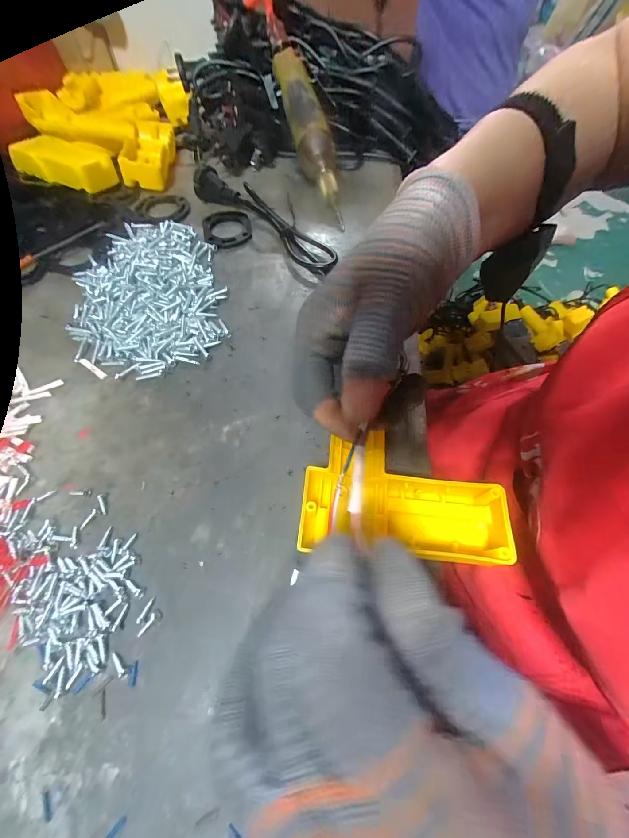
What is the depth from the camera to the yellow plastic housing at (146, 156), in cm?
39.2
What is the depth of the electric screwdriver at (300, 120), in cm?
35.8
